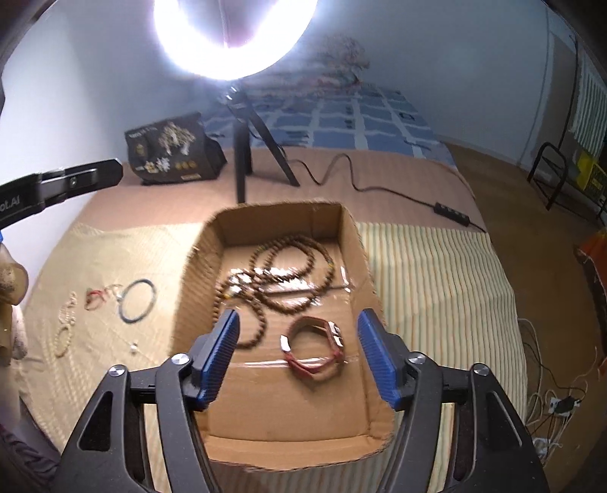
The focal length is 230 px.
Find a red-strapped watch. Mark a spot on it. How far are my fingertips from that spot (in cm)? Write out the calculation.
Where the fingertips would meet: at (300, 316), depth: about 12.9 cm
Red-strapped watch: at (302, 370), depth: about 18.6 cm
Ahead = object depth - fingertip depth = 18.6 - 12.9 = 5.7 cm
Right of the fingertips: about 0.2 cm
Down from the fingertips: about 6.7 cm
Total distance = sqrt(ahead^2 + right^2 + down^2) = sqrt(5.7^2 + 0.2^2 + 6.7^2) = 8.8 cm
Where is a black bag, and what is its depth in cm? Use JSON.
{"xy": [173, 149], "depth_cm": 39.9}
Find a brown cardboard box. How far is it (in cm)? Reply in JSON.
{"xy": [272, 420], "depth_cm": 17.3}
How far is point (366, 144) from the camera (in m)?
0.532
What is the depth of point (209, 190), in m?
0.424
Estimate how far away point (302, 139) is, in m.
0.568
